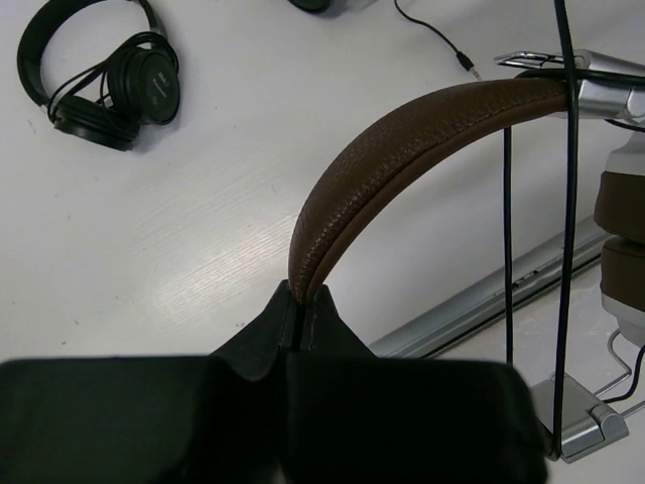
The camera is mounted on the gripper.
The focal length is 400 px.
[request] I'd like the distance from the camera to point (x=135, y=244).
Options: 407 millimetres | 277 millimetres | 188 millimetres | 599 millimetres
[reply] 407 millimetres
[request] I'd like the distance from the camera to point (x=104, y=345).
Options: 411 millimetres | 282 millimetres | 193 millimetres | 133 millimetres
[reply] 411 millimetres
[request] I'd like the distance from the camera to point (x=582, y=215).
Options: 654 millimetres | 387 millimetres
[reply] 387 millimetres
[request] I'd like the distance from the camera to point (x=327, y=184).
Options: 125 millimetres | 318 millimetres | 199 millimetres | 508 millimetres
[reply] 125 millimetres
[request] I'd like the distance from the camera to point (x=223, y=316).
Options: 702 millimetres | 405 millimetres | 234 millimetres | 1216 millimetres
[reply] 405 millimetres
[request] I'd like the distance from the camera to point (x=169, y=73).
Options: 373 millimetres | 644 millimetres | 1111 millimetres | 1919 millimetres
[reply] 373 millimetres
